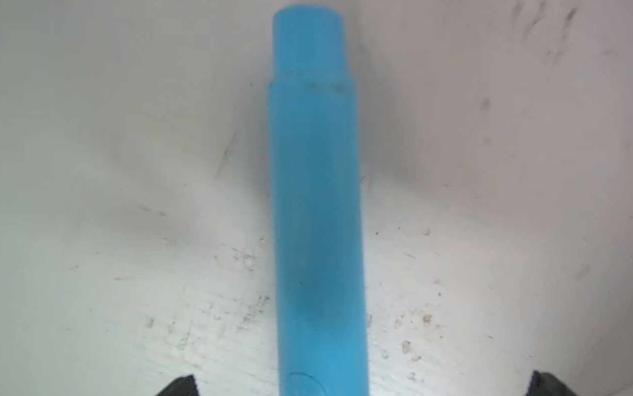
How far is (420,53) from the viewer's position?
136mm

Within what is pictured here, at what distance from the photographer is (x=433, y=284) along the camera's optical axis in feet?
0.48

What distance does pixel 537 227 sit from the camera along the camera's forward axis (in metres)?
0.14

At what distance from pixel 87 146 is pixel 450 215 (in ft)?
0.47

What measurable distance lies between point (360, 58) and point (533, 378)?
120mm

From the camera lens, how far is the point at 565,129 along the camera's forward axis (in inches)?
5.53

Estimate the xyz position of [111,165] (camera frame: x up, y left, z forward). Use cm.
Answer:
(1.1, 7.4, 13.8)

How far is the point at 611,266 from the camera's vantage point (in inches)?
5.83

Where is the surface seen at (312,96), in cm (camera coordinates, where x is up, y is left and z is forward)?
(3.0, 0.0, 11.0)

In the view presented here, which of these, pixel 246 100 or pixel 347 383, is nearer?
pixel 347 383

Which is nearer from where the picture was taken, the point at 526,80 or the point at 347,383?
the point at 347,383

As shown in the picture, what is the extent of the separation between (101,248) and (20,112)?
0.05m

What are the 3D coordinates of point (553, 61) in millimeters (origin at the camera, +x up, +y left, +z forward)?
(57, -106, 137)

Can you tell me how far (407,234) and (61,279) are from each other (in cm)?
13.5

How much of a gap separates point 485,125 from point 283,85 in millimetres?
88

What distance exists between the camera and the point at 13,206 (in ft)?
0.45

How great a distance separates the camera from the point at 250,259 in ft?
0.47

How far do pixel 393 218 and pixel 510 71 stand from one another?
79 millimetres

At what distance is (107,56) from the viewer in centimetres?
13.4

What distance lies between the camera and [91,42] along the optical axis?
0.437 feet
